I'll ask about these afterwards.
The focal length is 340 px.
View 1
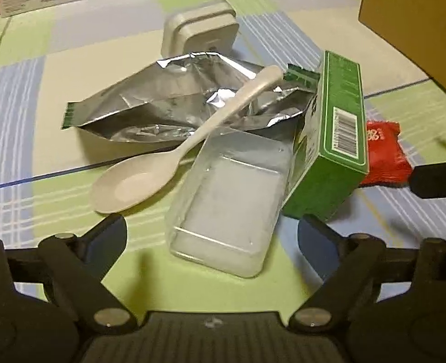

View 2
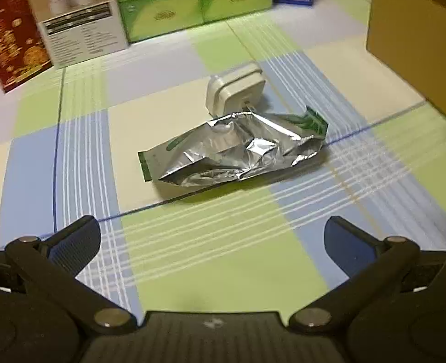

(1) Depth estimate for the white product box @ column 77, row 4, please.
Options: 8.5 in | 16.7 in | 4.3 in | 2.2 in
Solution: 16.7 in
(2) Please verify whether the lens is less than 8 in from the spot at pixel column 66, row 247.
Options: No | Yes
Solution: Yes
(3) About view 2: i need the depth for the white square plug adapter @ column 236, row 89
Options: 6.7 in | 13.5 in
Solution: 13.5 in
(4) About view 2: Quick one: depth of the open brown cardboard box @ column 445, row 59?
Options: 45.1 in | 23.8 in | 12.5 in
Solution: 12.5 in
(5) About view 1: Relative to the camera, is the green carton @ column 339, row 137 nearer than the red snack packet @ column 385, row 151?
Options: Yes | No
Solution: Yes
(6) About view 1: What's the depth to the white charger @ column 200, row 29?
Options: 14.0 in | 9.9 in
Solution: 9.9 in
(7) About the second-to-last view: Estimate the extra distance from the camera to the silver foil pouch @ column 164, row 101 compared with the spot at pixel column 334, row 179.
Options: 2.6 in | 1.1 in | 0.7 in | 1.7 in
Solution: 1.7 in
